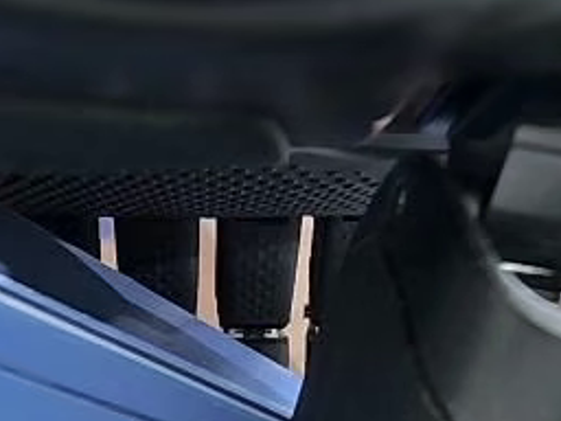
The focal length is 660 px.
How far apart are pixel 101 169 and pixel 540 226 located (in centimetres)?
3.9

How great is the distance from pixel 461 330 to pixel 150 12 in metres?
0.034

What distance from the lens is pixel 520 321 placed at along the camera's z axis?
0.054 m

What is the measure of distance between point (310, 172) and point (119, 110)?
1.42 inches

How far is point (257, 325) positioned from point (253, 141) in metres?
0.081

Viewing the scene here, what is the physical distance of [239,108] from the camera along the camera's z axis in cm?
5.7

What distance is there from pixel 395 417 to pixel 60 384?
3.9cm

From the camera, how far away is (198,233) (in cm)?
12.7

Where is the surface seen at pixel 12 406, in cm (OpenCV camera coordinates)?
(-3.2, 2.3, 7.4)

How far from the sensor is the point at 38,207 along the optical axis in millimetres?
103

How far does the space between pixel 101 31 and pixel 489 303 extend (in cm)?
3.6

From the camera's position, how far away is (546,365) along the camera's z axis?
5.4 centimetres

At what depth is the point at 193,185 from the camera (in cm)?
9.6

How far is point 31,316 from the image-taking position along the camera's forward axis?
0.072m

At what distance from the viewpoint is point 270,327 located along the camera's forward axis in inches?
5.39

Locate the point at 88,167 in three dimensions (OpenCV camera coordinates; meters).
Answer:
(-0.018, -0.004, 0.063)

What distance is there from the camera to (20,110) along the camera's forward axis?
57mm

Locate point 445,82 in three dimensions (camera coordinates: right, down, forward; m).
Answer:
(0.013, -0.010, 0.058)
